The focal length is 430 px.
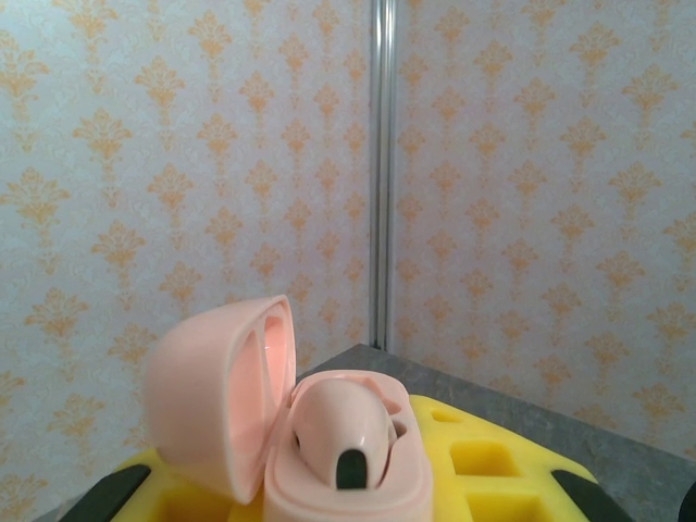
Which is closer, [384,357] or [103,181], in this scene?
[103,181]

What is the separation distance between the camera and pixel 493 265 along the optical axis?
732 mm

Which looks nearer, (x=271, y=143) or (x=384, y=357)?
(x=271, y=143)

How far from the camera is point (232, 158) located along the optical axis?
23.18 inches

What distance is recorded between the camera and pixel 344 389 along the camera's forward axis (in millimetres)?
70

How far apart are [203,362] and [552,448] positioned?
24.94 inches

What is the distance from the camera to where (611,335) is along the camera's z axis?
24.87 inches

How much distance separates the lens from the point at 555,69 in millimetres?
613

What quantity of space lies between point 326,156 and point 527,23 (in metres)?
0.361

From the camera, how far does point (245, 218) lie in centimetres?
62.1

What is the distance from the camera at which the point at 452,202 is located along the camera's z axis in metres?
0.757

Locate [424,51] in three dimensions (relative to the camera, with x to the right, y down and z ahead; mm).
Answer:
(142, -364, 736)

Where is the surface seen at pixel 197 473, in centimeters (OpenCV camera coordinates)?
(-2.2, 3.2, 6.3)

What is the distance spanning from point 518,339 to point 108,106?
0.686 meters

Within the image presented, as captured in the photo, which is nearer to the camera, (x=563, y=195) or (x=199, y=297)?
(x=199, y=297)

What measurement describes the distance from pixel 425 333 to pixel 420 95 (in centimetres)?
44.8

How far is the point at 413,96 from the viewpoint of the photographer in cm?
76.4
